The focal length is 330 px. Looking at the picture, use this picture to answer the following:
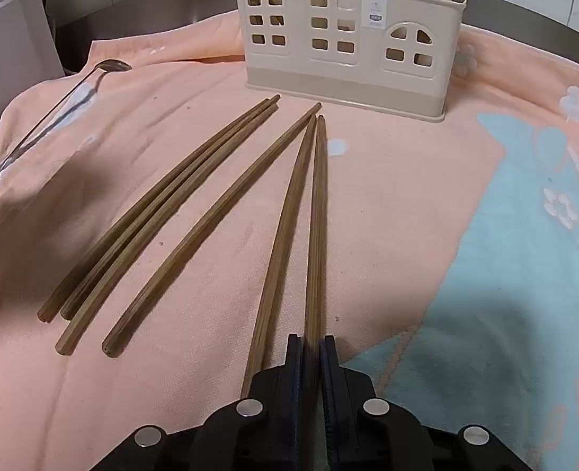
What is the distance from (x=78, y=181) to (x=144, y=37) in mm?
322

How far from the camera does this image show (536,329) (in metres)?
0.12

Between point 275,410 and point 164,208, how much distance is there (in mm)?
142

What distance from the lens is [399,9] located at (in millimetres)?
186

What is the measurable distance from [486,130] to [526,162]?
48 millimetres

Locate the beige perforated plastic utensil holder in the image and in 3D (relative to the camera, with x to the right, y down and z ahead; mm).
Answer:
[344, 35], at (41, -158, 220)

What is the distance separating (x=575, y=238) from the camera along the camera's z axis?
153 mm

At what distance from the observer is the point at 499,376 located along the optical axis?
0.349ft

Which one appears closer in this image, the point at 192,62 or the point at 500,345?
the point at 500,345

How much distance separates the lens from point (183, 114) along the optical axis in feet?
0.88

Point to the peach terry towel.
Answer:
(413, 200)

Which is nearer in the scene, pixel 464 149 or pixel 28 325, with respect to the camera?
pixel 28 325

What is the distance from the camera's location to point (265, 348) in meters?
0.12

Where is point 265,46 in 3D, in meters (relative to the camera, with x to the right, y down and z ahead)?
(-0.023, -0.170, 0.259)

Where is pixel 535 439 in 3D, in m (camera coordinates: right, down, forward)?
(0.100, 0.081, 0.084)

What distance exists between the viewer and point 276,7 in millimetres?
224

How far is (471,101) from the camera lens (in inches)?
10.79

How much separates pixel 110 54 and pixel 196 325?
1.699ft

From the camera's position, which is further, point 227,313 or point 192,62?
point 192,62
